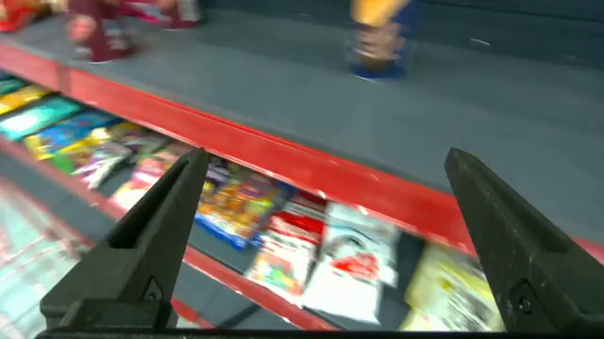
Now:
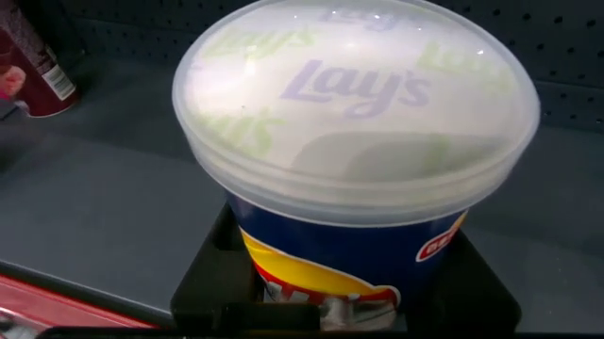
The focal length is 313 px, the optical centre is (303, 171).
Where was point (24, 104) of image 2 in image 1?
[168, 18]
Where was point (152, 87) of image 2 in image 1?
[249, 26]
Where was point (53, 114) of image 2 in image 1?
[182, 29]
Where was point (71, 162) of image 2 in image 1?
[191, 52]
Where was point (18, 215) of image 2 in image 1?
[157, 69]
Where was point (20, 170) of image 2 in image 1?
[160, 53]
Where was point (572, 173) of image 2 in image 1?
[581, 88]
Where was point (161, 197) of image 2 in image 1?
[247, 71]
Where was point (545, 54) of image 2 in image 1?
out of view
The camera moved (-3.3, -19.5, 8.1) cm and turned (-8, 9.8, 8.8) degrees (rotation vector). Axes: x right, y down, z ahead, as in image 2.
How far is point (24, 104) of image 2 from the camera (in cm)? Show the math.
In image 1: (168, 18)
Lens distortion: small
With the camera's turn undone = (168, 18) rotated by (8, -9.8, -8.8) degrees = (52, -29)
Shift in y = -29 - 104 = -133 px
Pixels from centre = -29 - 171 = -200 px
Depth = (focal length * move down - pixels from centre * move ahead) / shift = (313 * (-19.5) - (-200) * 8.1) / (-133) = (-6103.5 - (-1620)) / (-133) = -4483.5 / (-133) = 33.7 cm
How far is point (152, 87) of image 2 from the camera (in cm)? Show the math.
In image 1: (249, 26)
Lens distortion: small
With the camera's turn undone = (249, 26) rotated by (8, -9.8, -8.8) degrees = (156, -25)
Shift in y = -25 - 87 = -112 px
Pixels from centre = -25 - 171 = -196 px
Depth = (focal length * move down - pixels from centre * move ahead) / shift = (313 * (-19.5) - (-196) * 8.1) / (-112) = (-6103.5 - (-1587.6)) / (-112) = -4515.9 / (-112) = 40.3 cm
